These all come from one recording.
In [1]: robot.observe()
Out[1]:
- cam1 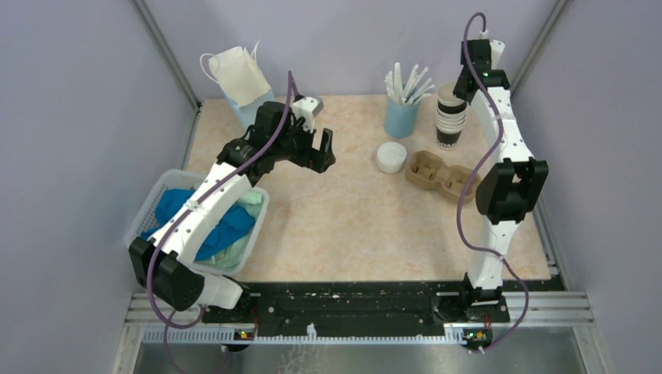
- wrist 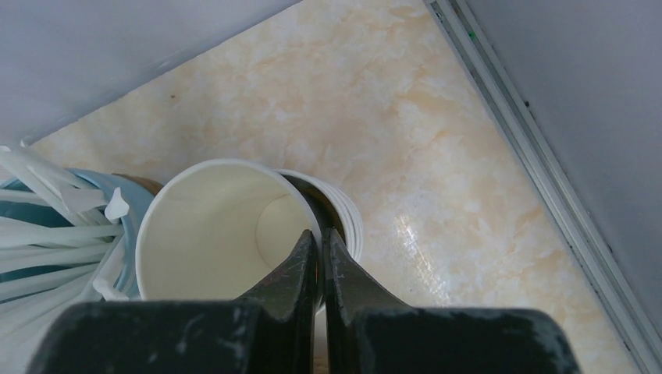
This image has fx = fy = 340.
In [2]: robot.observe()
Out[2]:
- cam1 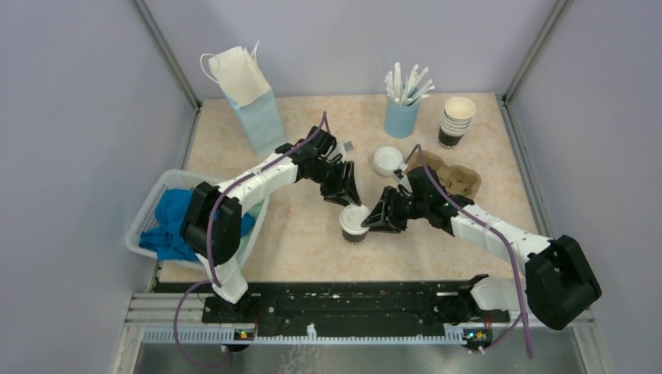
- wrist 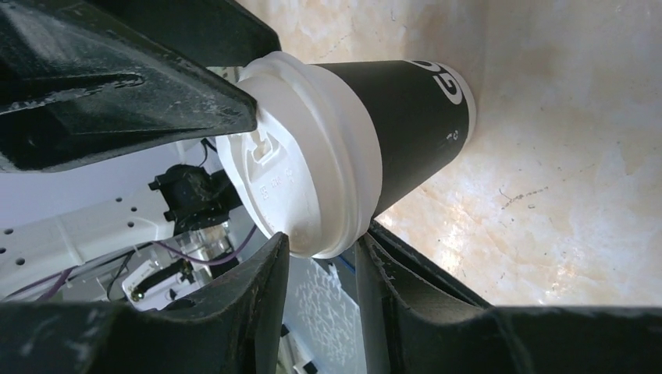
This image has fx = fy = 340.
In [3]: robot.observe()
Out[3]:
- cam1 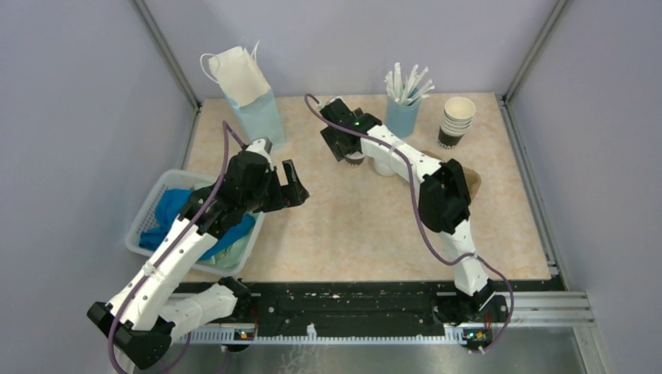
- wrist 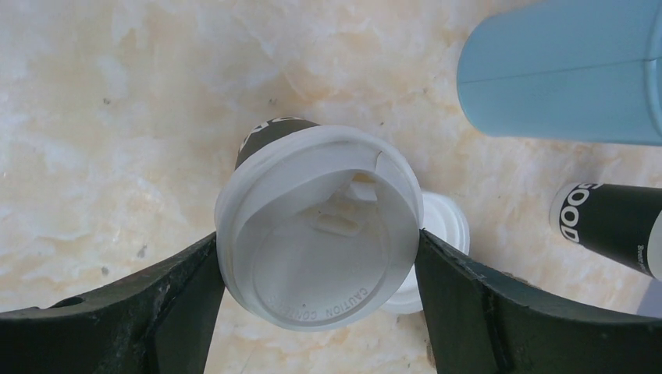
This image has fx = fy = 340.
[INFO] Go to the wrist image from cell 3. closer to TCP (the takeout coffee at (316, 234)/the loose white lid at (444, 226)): The takeout coffee.
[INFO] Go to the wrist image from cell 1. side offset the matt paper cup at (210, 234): 6.2cm to the left.
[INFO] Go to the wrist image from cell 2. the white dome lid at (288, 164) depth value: 11.8cm.
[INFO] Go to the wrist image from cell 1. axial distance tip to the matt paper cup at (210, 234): 2.0cm.
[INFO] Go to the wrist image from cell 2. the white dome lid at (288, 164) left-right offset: 1.1cm to the left.
